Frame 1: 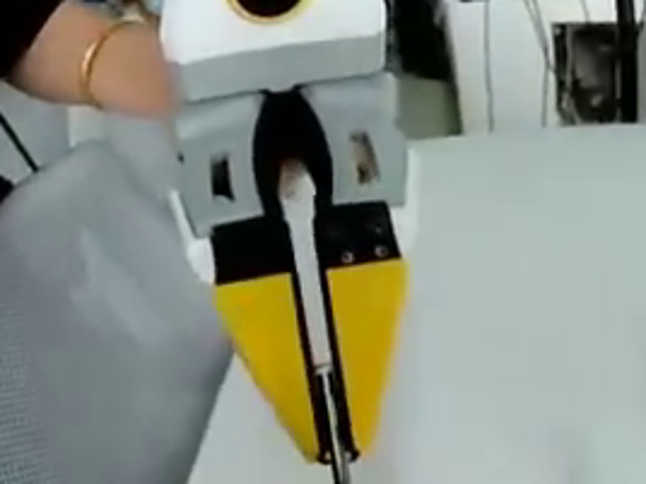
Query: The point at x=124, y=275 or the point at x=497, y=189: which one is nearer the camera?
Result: I'd say the point at x=124, y=275.
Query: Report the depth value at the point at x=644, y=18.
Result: It's 154.2 cm away.
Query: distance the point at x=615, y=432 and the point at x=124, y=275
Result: Estimated: 30.5 cm.
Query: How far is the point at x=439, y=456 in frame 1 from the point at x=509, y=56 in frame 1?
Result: 188.2 cm or so.
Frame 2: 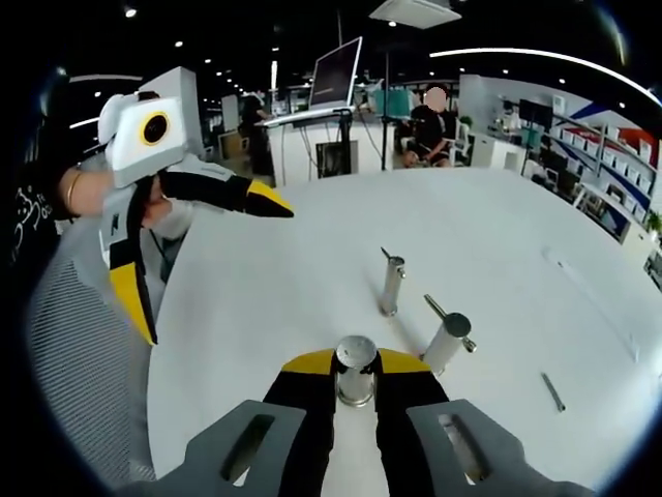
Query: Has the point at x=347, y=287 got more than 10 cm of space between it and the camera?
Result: Yes
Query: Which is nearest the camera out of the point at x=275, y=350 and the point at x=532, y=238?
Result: Closer: the point at x=275, y=350
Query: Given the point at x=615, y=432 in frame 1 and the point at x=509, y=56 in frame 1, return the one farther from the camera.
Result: The more distant is the point at x=509, y=56 in frame 1.
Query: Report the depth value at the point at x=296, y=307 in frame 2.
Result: Roughly 21.3 cm from the viewpoint.
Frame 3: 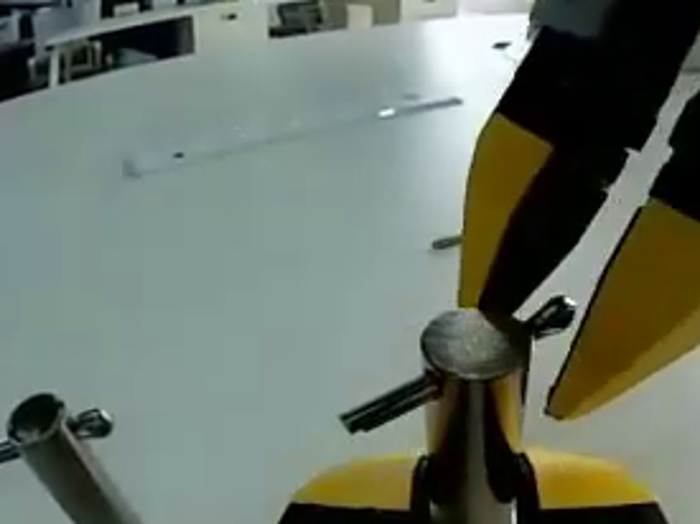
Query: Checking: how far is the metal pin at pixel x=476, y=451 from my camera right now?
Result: Maybe 9.6 cm.
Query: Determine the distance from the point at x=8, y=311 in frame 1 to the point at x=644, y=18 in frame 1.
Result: About 211.2 cm.
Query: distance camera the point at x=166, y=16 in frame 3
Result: 261.7 cm or so.
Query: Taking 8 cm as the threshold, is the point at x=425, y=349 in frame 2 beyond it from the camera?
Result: Yes
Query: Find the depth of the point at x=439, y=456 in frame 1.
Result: That's 23.5 cm.
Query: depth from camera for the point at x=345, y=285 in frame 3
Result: The camera is 22.8 cm from the point at x=345, y=285 in frame 3.
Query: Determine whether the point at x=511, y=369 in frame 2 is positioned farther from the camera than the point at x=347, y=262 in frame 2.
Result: No
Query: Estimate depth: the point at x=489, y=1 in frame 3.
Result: It's 342.2 cm away.
